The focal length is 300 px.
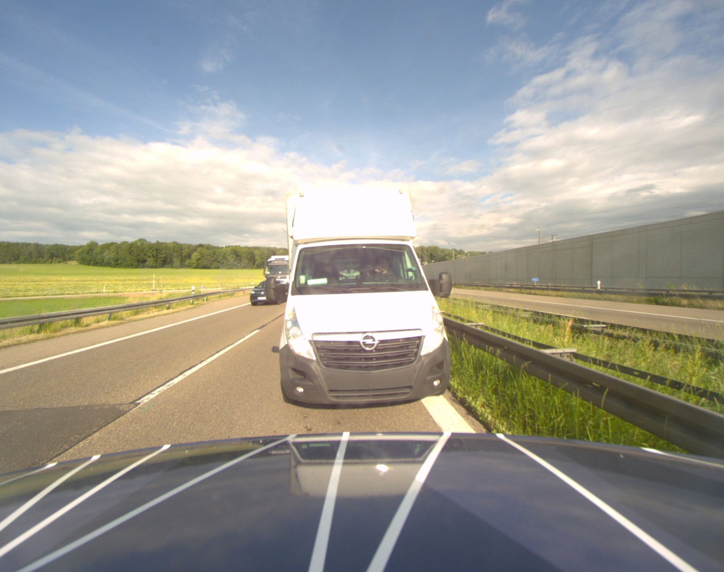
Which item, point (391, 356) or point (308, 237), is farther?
point (308, 237)

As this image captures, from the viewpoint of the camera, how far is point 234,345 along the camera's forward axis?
7.74m

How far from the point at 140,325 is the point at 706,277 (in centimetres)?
3406

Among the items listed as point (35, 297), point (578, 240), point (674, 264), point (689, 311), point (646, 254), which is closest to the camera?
point (689, 311)

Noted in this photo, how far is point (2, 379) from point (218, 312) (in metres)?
11.2

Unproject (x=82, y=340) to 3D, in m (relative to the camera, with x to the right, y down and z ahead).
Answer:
(-8.92, 1.73, 9.05)

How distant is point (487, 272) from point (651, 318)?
39697mm

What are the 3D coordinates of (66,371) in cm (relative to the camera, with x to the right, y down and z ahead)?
(-603, 175, 579)

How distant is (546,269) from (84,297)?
65.6m

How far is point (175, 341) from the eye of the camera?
868cm

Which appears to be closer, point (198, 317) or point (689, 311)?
point (198, 317)

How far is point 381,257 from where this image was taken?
14.2ft

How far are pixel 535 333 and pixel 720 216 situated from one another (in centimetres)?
2491

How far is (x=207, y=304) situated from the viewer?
22.5 metres

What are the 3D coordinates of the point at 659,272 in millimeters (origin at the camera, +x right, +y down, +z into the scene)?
(22991, -1052, 24574)

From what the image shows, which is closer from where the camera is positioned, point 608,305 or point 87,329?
point 87,329

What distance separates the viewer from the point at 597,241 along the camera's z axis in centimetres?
3003

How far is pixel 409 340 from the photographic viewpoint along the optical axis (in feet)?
10.00

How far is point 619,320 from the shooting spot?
1215 cm

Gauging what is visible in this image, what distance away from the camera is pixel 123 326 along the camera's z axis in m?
11.9

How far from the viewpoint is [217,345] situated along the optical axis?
25.6 feet

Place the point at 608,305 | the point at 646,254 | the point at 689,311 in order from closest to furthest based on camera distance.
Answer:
the point at 689,311
the point at 608,305
the point at 646,254

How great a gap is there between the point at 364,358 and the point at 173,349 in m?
6.75
